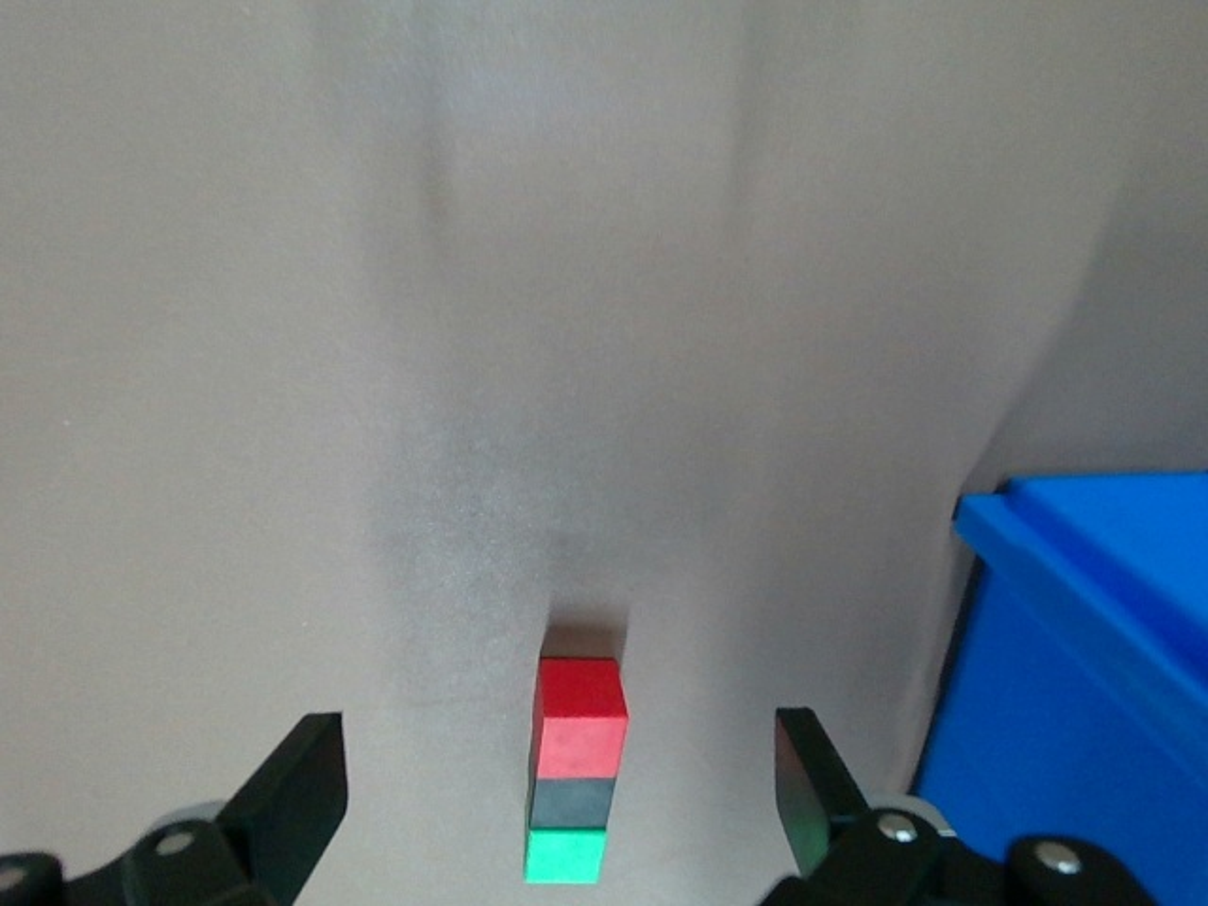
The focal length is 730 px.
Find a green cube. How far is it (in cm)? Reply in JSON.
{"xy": [563, 857], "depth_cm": 32.6}
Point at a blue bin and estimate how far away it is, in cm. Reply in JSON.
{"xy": [1071, 721], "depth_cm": 25.9}
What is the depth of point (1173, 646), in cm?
21.1
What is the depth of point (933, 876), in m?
0.095
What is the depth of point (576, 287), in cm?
25.4
